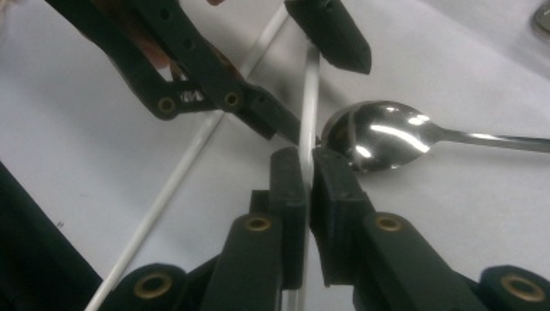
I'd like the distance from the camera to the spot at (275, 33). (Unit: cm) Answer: I'd say 18.0 centimeters.
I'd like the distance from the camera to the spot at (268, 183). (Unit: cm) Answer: I'd say 15.2 centimeters.
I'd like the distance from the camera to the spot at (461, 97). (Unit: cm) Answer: I'd say 16.0 centimeters.
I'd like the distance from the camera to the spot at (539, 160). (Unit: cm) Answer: I'd say 14.7 centimeters.
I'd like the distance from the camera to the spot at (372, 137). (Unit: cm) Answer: I'd say 14.7 centimeters.
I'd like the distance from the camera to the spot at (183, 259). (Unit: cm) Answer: I'd say 14.2 centimeters.
